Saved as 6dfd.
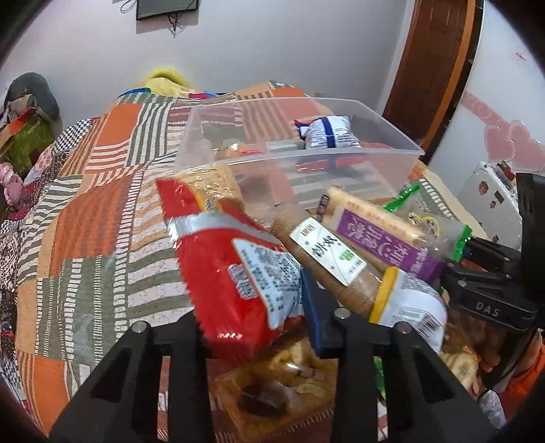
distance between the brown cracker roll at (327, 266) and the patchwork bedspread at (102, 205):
29.7 centimeters.
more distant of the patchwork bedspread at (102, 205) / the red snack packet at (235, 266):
The patchwork bedspread.
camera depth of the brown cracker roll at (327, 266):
14.2 centimeters.
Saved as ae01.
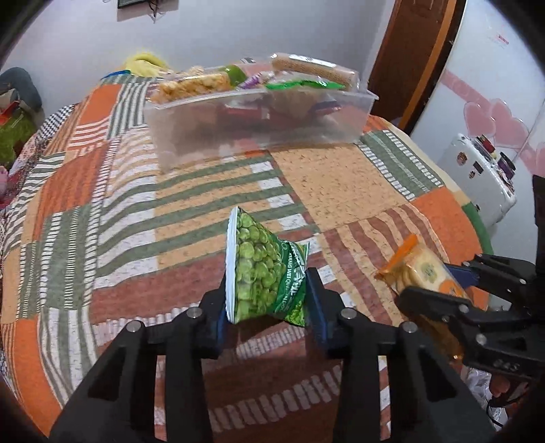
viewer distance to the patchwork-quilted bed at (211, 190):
18.6 centimeters.
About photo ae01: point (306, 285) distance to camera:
11.5 centimeters.
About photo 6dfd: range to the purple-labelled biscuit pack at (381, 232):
14.6 centimeters.
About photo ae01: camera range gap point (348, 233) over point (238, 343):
5.9 centimeters.
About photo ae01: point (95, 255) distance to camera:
14.8 centimeters.
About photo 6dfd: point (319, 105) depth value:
27.7 centimeters.
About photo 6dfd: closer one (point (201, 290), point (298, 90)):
Point (201, 290).
